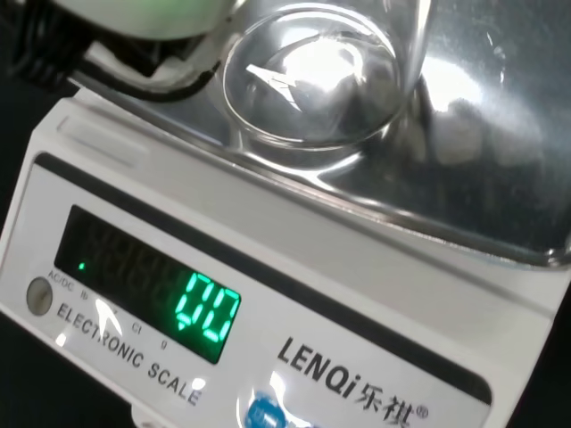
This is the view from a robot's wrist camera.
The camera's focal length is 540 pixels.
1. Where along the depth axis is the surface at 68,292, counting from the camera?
19.8cm from the camera.
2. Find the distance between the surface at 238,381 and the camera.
It's roughly 16.4cm from the lens.
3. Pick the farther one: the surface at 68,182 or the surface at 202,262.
It would be the surface at 68,182.
